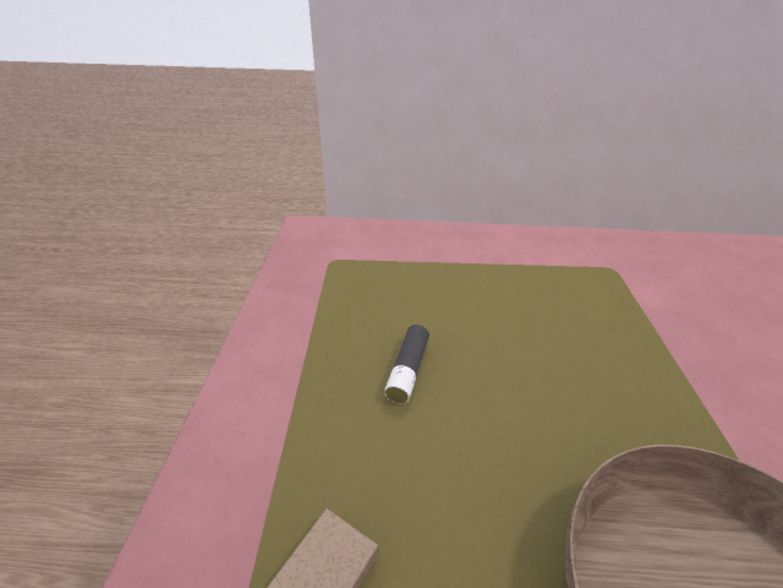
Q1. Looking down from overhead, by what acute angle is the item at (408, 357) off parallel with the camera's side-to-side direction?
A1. roughly 74 deg

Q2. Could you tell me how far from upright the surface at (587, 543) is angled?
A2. roughly 90 deg

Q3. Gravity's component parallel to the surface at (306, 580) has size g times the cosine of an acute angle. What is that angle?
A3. roughly 90 deg

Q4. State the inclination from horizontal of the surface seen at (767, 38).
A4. roughly 90 deg

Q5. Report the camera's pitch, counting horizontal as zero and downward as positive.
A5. roughly 39 deg

